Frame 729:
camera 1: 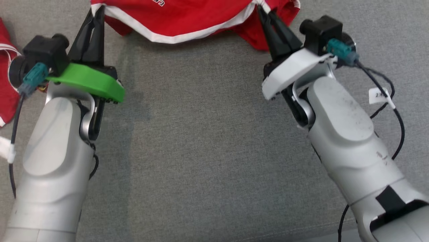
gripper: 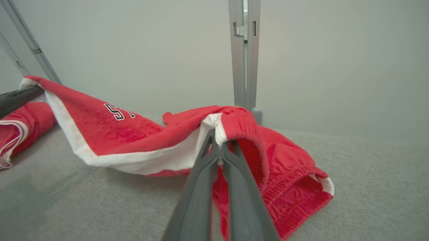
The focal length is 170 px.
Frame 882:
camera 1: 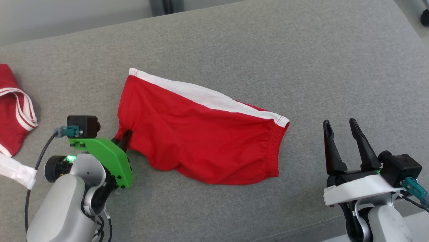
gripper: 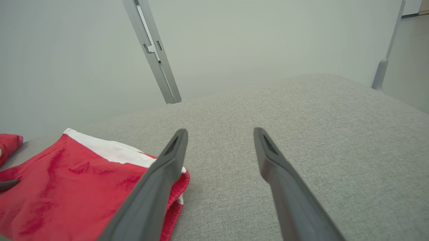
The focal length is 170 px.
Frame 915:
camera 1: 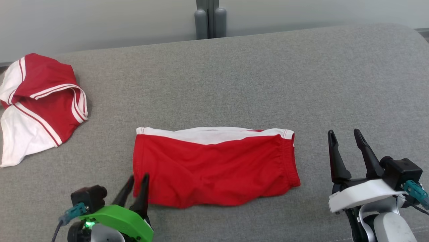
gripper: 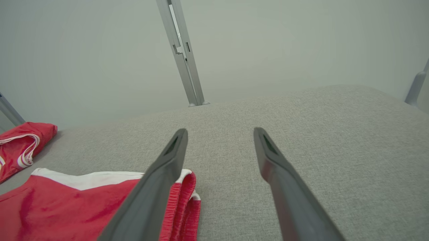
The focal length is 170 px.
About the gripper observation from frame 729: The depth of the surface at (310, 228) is sixteen centimetres.
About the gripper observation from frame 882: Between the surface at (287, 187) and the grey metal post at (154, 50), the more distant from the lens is the grey metal post at (154, 50).
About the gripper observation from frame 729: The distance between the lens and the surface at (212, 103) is sixty-one centimetres.
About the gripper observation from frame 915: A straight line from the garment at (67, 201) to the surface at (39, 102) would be ninety-three centimetres long.
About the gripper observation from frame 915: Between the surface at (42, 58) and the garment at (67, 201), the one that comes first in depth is the garment at (67, 201).
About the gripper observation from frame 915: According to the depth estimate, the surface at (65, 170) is thirty-two centimetres from the camera.
